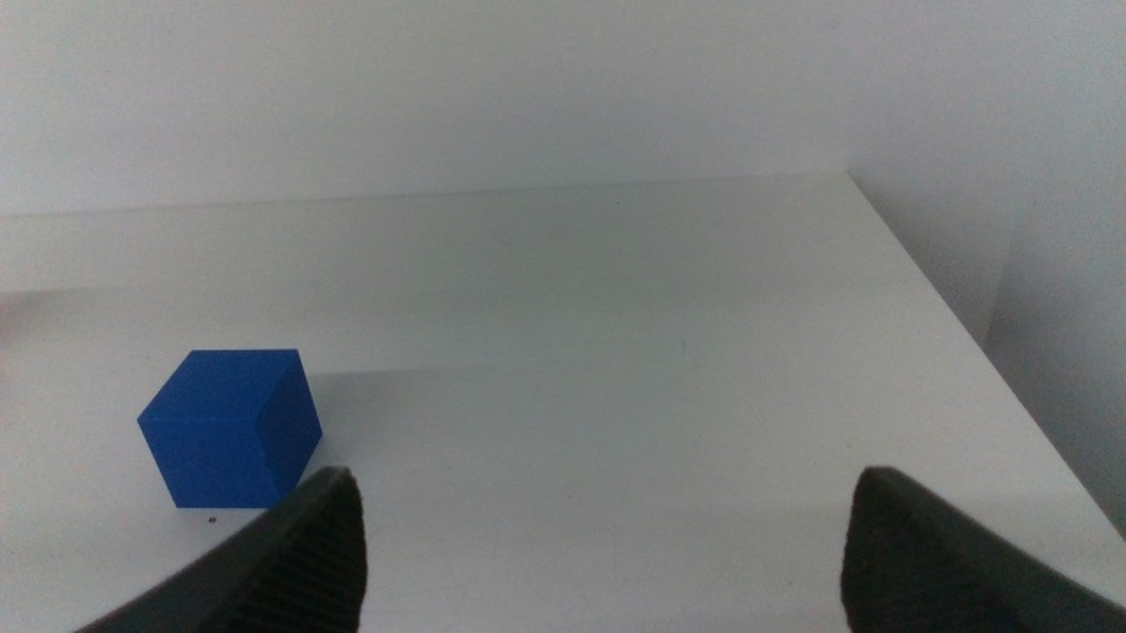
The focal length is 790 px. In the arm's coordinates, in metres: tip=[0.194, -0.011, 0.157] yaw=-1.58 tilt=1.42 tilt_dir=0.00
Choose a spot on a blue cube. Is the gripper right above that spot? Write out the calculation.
Blue cube: pixel (231, 428)
Where the gripper would land: below the image
Error right in the image ≈ -0.145 m
Error up in the image ≈ 0.166 m
Image right, in the arm's axes = (cos(yaw), sin(yaw)) = (cos(-1.58), sin(-1.58)) = (-0.009, -1.000)
Image up, in the arm's axes = (-sin(yaw), cos(yaw)) = (1.000, -0.009)
Move = error right × image right + error up × image up = -0.145 × (-0.009, -1.000) + 0.166 × (1.000, -0.009) = (0.167, 0.144) m
Goal = tip + move = (0.194, -0.011) + (0.167, 0.144) = (0.361, 0.133) m
Distance to move = √(0.167² + 0.144²) = 0.221 m
Lined up (within 0.02 m)? 0.221 ≥ 0.02, so no
